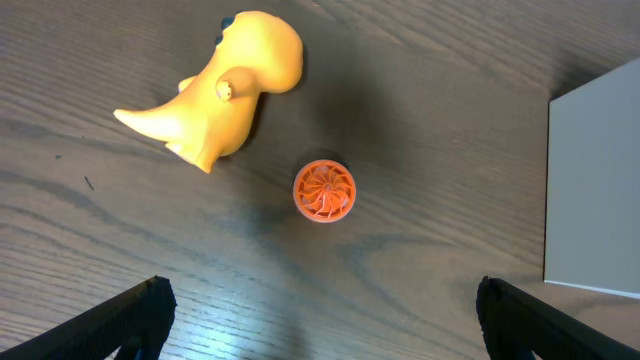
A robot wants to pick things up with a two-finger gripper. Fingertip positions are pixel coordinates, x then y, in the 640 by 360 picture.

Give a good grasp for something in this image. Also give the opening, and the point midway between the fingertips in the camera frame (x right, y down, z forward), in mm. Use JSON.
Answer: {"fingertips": [[292, 163], [350, 224]], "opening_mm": 73, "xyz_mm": [-1, 11, 281]}

